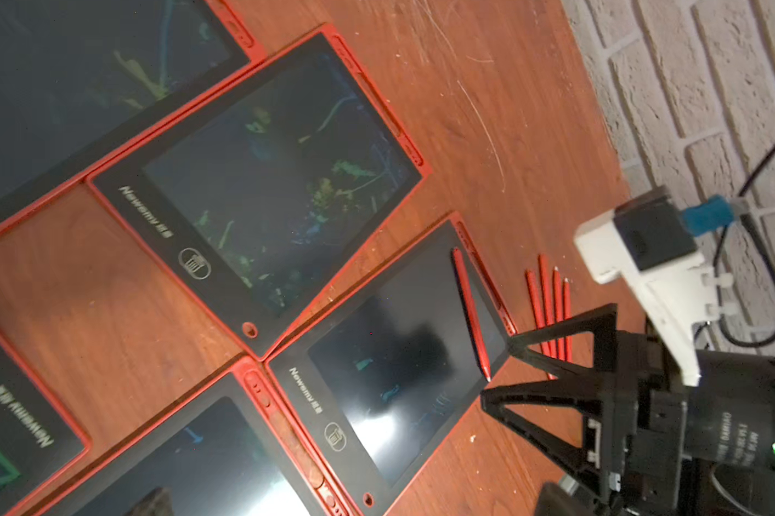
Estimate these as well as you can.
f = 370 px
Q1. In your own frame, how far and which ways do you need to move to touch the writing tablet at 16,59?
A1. Left: 18.8 cm / up: 10.1 cm / forward: 17.2 cm

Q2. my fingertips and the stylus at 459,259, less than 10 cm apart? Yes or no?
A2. No

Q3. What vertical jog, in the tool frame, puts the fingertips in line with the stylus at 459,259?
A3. Down: 4.4 cm

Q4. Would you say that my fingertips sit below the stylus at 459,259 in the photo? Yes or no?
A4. Yes

